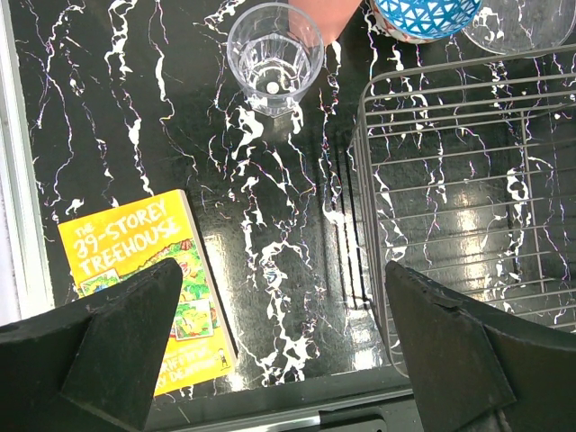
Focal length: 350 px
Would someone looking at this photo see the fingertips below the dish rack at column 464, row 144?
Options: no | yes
yes
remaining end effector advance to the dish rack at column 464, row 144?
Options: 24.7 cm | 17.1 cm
24.7 cm
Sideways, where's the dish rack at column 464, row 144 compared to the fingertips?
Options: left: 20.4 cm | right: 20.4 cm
right: 20.4 cm
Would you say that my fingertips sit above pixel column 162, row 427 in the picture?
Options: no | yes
yes
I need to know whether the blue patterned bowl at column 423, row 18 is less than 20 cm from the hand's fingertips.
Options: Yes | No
No
